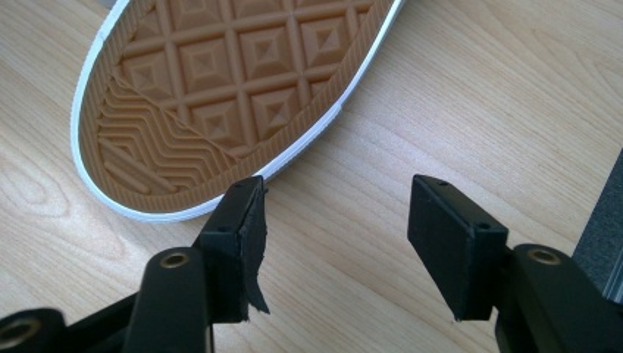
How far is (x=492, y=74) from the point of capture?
18.5 centimetres

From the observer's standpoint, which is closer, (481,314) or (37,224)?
(481,314)

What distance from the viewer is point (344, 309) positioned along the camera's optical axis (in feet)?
0.495

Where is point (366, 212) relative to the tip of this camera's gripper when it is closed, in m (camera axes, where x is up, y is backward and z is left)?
(-0.012, -0.050, -0.019)

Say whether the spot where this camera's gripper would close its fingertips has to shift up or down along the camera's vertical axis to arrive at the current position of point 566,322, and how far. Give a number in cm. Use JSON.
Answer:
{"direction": "down", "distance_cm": 1.6}

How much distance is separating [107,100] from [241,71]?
5.4 centimetres

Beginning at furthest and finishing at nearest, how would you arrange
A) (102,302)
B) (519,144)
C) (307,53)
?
(519,144)
(102,302)
(307,53)

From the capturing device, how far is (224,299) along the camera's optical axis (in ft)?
0.235

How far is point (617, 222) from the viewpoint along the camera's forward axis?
819 millimetres

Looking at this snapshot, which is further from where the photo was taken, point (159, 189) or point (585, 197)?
point (585, 197)

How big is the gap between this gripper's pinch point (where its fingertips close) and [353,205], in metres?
0.053

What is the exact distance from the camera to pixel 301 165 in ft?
0.550

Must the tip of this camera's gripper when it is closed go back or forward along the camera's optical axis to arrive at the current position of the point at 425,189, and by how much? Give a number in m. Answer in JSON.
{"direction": "back", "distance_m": 0.019}

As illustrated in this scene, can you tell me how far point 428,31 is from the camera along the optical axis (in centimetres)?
19.0

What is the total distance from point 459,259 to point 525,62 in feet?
0.555

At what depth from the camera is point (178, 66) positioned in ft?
0.405

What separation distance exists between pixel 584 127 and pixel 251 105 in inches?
7.25

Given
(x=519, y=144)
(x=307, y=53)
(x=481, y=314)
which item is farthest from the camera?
(x=519, y=144)

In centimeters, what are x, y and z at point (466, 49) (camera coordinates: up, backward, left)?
(7.5, -18.8, -9.2)

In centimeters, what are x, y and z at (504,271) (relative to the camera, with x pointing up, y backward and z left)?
(-2.1, -7.0, -4.3)

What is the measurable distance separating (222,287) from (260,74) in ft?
0.274

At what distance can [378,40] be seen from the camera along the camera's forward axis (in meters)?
0.128

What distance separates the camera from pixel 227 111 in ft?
0.409

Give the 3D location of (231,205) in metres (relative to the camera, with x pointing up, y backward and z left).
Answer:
(-0.007, -0.082, 0.020)

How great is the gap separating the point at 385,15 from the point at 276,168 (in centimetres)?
7.6

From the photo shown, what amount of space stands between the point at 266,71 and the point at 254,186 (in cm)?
5.3

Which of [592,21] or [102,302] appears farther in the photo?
[592,21]
